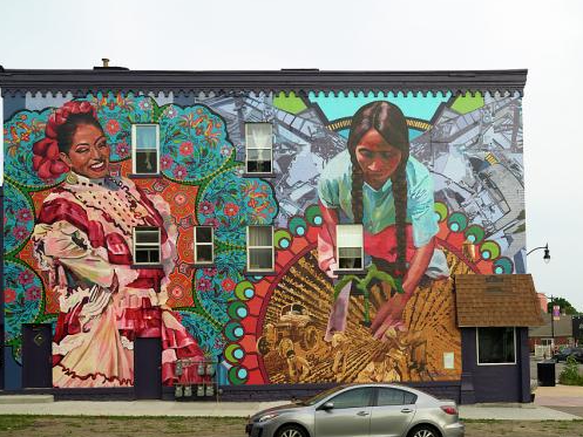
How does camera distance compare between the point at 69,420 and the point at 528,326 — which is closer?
the point at 69,420

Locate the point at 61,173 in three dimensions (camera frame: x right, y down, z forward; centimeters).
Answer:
(-695, -135, 2406)

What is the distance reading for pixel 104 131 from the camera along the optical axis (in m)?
24.2

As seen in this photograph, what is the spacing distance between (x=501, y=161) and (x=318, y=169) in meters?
5.81

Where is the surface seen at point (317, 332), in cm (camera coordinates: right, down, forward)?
(78, 344, 2387)

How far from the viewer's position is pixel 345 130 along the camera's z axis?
2452cm

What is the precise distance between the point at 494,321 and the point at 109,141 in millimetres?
12928

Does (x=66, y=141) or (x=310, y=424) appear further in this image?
(x=66, y=141)

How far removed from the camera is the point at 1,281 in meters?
24.7

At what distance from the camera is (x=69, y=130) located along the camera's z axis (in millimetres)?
24212

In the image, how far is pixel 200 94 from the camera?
2448 centimetres

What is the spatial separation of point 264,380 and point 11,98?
11505 mm

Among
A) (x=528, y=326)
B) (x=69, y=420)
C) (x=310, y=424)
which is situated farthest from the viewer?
(x=528, y=326)

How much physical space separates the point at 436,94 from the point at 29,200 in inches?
510

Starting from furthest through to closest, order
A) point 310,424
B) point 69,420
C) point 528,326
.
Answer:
point 528,326
point 69,420
point 310,424

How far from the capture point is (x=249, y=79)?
24427 millimetres

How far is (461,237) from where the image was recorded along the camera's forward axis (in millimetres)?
24469

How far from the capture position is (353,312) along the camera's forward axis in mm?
23999

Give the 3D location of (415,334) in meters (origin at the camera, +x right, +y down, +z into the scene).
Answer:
(3.80, 3.55, 24.04)

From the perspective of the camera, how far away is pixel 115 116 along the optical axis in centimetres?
2429

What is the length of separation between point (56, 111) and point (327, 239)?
914cm

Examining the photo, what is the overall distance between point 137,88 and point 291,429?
1306 cm

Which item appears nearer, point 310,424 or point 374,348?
point 310,424
